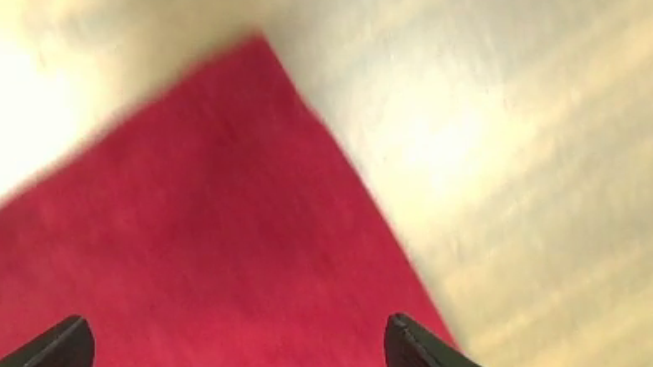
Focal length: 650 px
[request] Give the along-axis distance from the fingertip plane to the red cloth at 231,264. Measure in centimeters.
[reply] 3.9 centimeters
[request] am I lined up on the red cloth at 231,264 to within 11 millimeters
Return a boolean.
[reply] false
